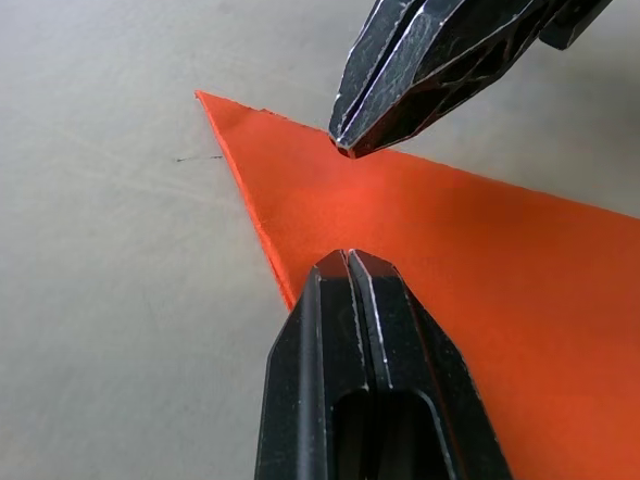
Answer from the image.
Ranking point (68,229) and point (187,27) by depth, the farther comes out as point (187,27).
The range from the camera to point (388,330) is 6.5 centimetres.
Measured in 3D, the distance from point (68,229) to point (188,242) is 3.4 centimetres.
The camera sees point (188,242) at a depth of 11.1 centimetres.
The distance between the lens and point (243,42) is 15.3 centimetres.
